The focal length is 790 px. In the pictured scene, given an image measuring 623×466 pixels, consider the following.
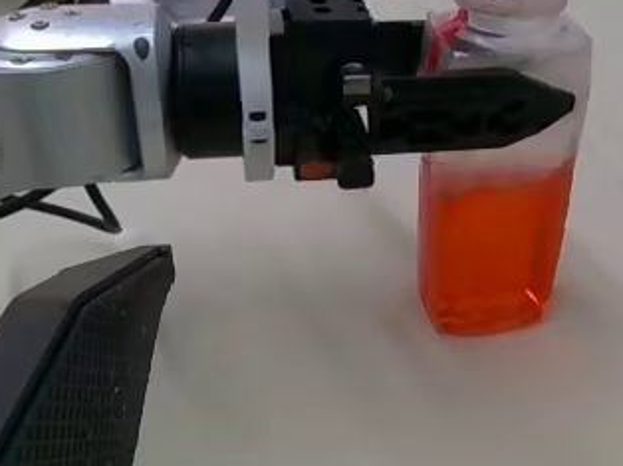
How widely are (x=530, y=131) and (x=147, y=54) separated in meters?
0.135

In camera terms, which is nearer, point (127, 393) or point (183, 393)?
point (127, 393)

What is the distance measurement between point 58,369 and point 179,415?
246 millimetres

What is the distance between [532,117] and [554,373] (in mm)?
109

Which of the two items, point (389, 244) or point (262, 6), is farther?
point (389, 244)

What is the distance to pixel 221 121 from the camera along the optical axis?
0.273 metres

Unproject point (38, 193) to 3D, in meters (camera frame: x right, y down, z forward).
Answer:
(-0.105, -0.016, 0.309)

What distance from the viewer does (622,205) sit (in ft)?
1.317

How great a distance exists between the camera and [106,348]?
0.081 m

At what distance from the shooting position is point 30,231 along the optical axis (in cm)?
40.7

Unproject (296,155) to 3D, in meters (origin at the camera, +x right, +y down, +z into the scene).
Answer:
(-0.005, -0.028, 0.283)

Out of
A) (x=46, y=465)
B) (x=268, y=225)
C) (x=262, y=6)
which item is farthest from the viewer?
(x=268, y=225)

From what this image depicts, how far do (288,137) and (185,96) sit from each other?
1.51 inches

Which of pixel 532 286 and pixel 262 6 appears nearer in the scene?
pixel 262 6

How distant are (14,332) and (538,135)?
0.234 metres

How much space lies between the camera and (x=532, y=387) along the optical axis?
310mm

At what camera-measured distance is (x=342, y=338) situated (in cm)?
33.8

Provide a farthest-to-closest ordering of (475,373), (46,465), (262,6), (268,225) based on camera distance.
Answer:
1. (268,225)
2. (475,373)
3. (262,6)
4. (46,465)

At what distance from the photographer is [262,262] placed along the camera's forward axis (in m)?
0.381

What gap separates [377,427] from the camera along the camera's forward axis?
300mm

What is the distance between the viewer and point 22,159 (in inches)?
10.10

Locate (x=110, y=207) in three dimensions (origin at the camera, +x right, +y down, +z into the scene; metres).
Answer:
(-0.106, -0.014, 0.421)

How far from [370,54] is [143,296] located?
19.6 cm
